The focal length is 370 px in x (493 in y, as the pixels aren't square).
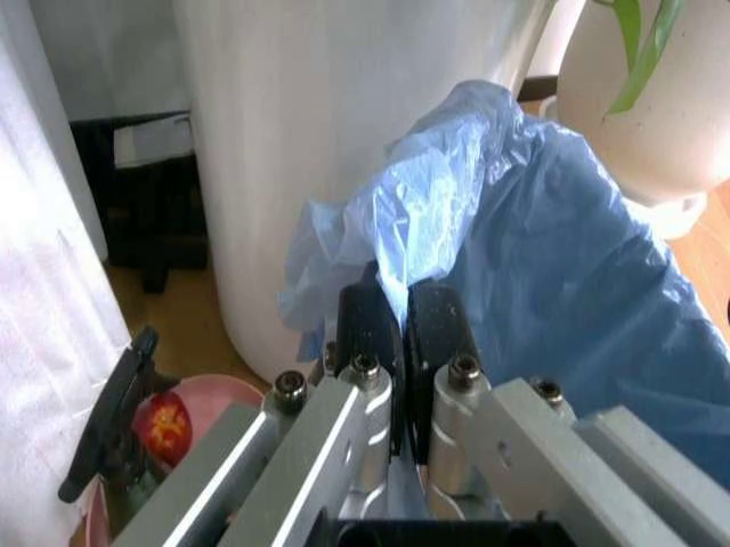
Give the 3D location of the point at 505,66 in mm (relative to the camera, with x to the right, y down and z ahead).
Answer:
(114, -123, 293)

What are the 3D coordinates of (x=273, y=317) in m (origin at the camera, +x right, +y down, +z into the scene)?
(-0.106, 0.039, 0.442)

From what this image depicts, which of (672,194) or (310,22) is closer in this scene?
(310,22)

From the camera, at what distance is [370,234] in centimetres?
11.7

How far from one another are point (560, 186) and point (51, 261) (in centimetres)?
37.2

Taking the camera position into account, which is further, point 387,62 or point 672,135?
point 672,135

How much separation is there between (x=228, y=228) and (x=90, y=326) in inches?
5.72

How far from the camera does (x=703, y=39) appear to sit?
594mm

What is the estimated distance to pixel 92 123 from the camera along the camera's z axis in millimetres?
653

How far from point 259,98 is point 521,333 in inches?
9.15

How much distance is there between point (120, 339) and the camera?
1.275ft

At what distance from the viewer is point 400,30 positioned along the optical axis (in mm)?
251

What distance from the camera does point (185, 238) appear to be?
1.979 feet

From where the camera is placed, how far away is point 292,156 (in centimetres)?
31.2

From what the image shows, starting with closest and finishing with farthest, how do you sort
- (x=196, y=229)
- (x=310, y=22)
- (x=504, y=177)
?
(x=504, y=177), (x=310, y=22), (x=196, y=229)

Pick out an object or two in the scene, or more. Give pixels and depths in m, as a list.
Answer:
- blue bag (549, 261): 0.219 m

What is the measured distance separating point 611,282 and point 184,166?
2.109 feet

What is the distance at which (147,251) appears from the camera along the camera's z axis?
582 millimetres
